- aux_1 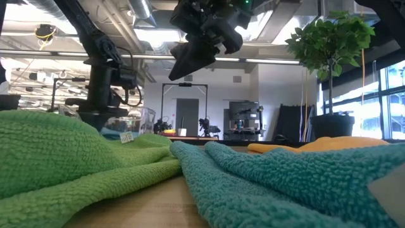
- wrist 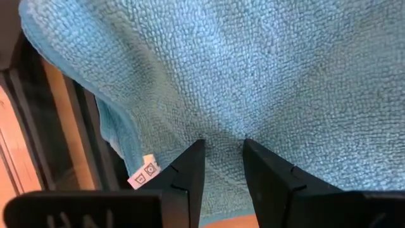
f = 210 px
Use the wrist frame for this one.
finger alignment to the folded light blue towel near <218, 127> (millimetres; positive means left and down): [+3, -13]
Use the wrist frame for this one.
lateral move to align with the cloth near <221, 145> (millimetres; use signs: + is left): +1
